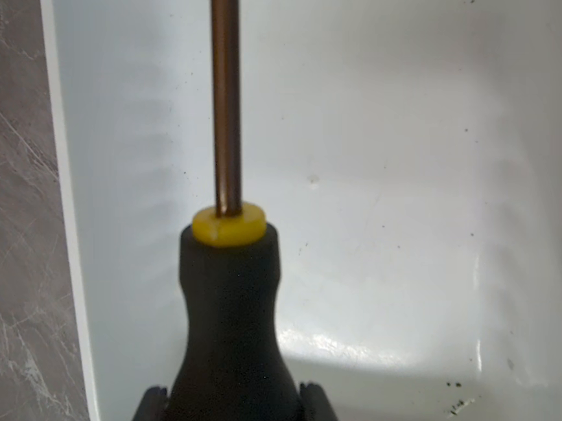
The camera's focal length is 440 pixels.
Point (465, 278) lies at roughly 0.186 m from the camera.
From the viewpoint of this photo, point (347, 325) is 0.207 m away.
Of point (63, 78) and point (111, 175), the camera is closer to point (63, 78).
